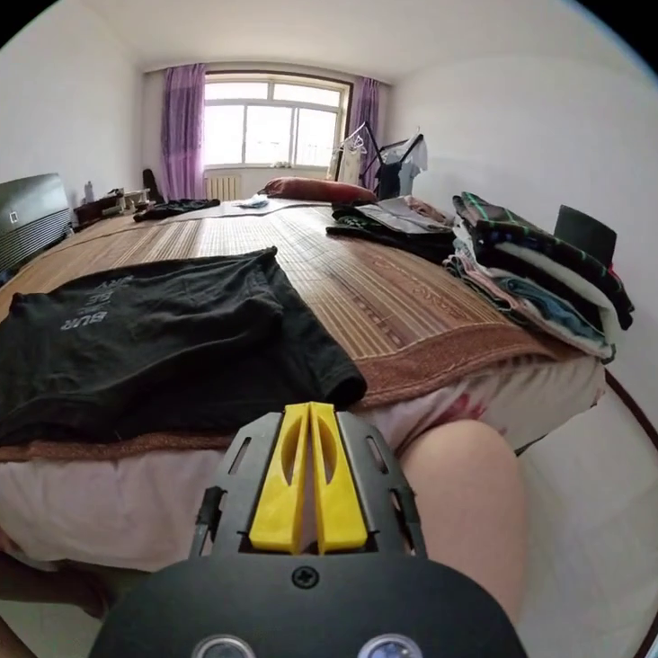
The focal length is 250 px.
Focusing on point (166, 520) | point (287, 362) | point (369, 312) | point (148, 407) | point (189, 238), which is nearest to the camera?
point (166, 520)

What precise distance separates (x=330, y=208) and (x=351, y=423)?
1321 millimetres

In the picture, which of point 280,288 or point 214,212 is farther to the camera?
point 214,212

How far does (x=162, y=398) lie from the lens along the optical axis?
0.697ft

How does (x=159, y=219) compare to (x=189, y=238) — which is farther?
(x=159, y=219)

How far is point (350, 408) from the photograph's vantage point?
22.8cm

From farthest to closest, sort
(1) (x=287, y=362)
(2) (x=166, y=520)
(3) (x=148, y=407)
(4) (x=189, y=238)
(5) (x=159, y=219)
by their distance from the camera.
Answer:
(5) (x=159, y=219) > (4) (x=189, y=238) > (1) (x=287, y=362) > (3) (x=148, y=407) > (2) (x=166, y=520)

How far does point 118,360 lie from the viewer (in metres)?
0.25

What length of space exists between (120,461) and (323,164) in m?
5.63

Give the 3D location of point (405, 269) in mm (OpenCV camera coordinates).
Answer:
(160, -127, 521)

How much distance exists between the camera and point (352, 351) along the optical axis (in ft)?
1.00

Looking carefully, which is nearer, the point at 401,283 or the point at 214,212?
the point at 401,283

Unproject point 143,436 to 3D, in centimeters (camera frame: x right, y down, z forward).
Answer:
(-17.4, 9.4, 18.2)

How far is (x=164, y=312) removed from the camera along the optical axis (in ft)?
1.16

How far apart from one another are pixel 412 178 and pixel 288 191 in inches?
103.00

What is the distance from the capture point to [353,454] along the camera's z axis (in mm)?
78

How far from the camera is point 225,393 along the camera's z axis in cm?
23.6

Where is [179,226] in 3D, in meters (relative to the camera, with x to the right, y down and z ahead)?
(-0.628, -0.467, 0.951)

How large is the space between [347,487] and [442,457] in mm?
175

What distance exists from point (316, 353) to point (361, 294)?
0.606 ft

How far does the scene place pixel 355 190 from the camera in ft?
5.88

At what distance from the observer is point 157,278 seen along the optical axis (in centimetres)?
46.7

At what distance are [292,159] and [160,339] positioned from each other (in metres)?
5.30
